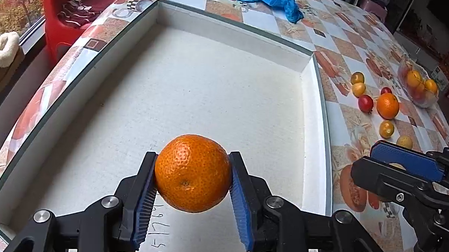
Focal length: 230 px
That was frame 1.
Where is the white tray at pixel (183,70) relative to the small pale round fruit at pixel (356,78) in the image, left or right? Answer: left
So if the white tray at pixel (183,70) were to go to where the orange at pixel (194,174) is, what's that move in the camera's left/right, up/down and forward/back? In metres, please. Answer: 0.011 to the right / 0.063 down / 0.148 back
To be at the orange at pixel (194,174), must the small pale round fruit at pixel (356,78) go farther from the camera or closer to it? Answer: closer
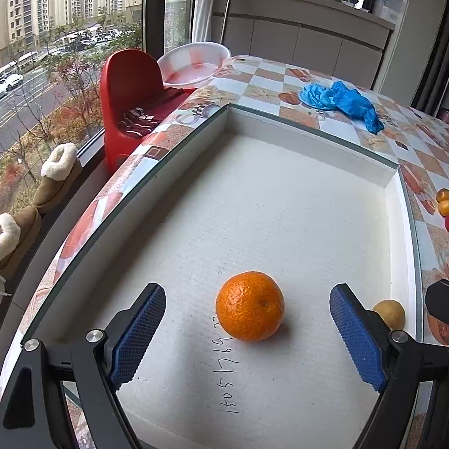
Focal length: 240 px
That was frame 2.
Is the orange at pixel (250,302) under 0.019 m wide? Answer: no
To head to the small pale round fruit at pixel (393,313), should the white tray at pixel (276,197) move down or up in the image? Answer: down
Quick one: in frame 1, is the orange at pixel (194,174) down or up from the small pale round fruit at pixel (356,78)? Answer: down
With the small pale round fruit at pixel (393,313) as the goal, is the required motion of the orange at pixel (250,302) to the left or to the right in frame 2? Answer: right
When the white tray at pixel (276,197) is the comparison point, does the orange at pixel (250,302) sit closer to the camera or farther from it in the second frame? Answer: closer
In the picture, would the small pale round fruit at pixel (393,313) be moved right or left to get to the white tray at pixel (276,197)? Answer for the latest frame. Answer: left
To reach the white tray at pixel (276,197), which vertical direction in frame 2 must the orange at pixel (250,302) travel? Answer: up
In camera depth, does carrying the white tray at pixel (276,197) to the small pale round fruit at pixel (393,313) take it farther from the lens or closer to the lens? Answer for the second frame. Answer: closer
